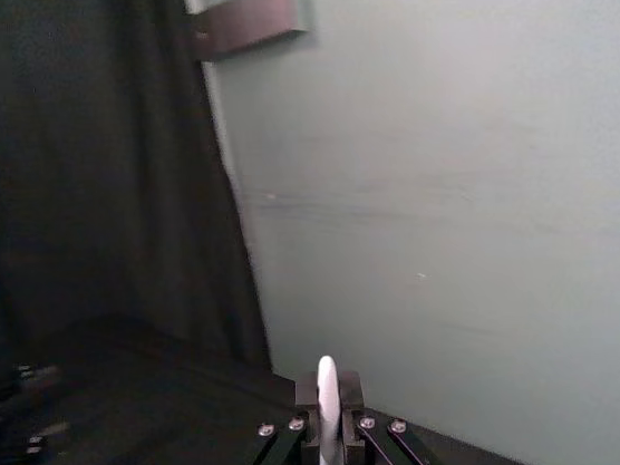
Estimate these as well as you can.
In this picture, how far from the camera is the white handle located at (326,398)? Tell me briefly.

I'd estimate 14.9 cm.

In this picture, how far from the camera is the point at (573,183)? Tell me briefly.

I'd estimate 58.6 cm.

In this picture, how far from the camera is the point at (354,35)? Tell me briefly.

I'd estimate 69.9 cm.

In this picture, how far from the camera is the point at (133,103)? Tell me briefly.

I'd estimate 85.3 cm.

